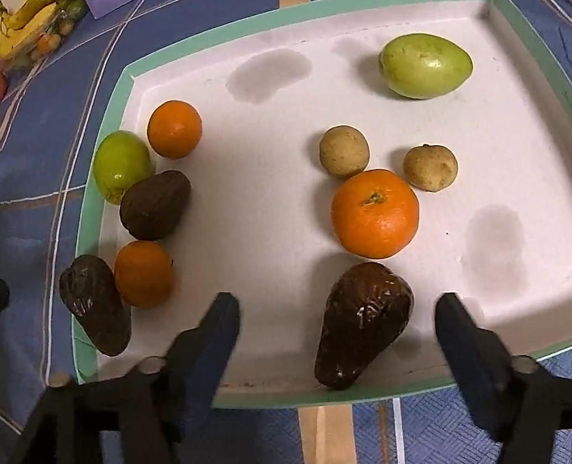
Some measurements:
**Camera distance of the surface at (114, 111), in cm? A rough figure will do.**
22 cm

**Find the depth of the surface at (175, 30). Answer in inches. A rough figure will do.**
11 in

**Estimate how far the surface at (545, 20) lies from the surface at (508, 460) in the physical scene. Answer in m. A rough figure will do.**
0.29 m

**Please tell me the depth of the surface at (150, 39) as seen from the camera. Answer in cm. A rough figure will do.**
28 cm

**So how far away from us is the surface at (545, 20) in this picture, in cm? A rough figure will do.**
17 cm

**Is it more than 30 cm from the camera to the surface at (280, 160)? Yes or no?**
no

